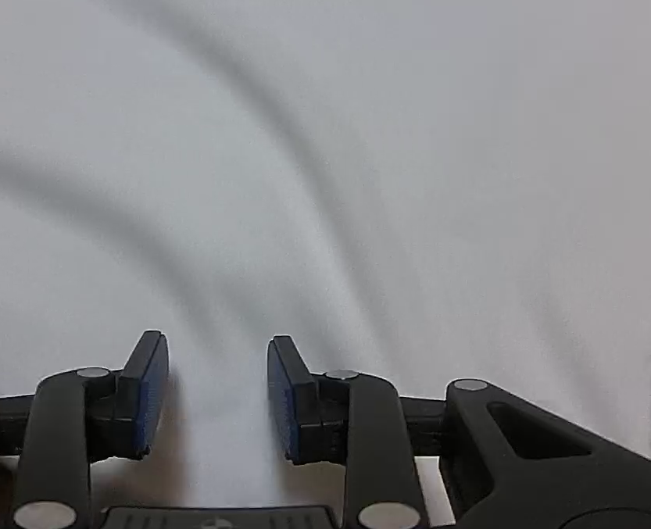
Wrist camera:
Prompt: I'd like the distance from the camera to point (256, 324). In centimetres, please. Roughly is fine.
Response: 20 centimetres

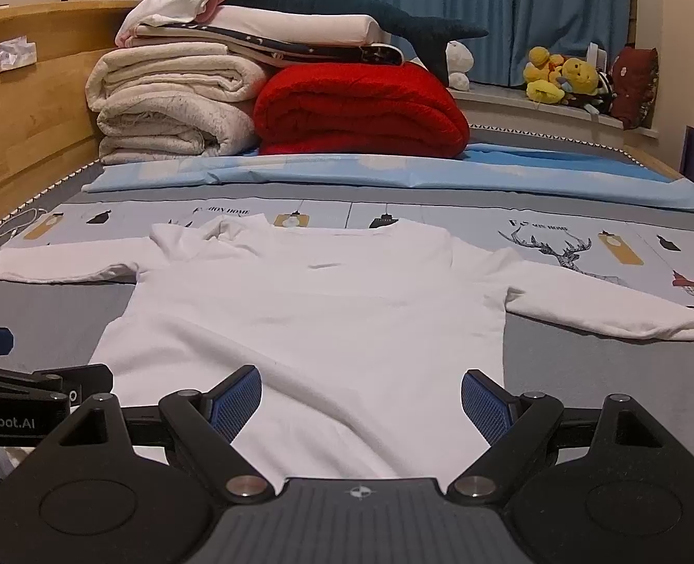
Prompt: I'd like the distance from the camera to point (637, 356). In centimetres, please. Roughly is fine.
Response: 36 centimetres

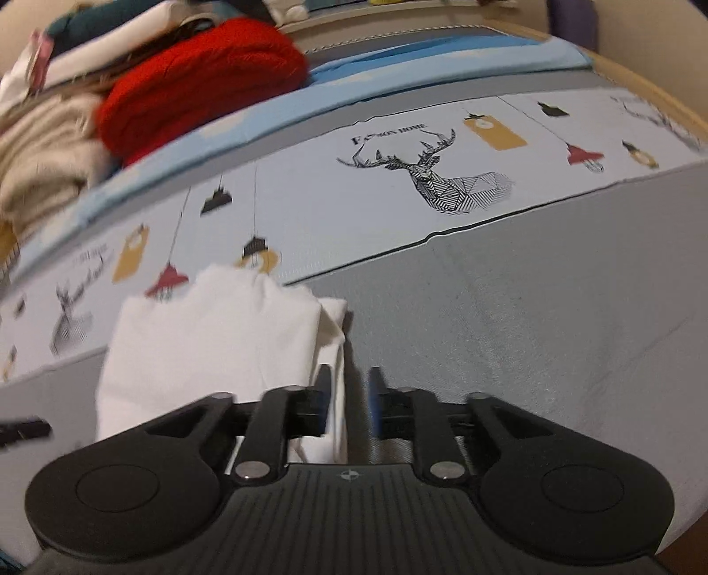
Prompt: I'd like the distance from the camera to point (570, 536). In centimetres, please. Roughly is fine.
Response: 3 centimetres

